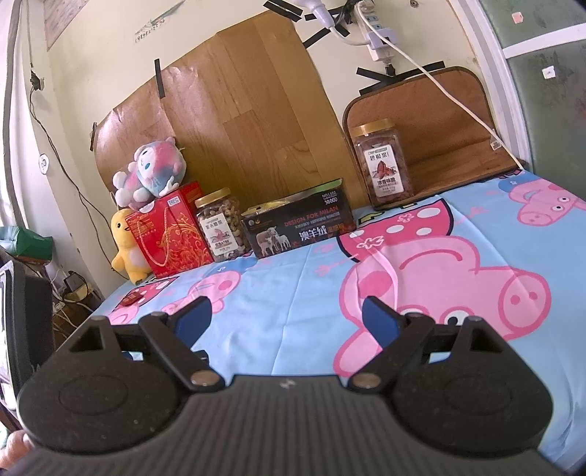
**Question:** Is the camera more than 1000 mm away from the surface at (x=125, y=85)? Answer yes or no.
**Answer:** no

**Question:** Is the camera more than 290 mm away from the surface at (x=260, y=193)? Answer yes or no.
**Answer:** yes

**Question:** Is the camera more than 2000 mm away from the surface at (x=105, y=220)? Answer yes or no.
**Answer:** no

